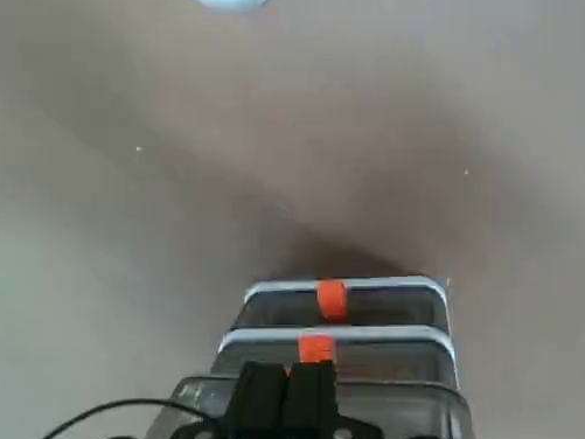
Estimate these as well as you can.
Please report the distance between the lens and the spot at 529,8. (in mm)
202 mm

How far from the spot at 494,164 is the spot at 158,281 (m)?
0.229 m

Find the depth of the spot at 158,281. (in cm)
31.8 cm

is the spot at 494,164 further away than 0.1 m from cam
yes

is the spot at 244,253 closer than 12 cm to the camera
no

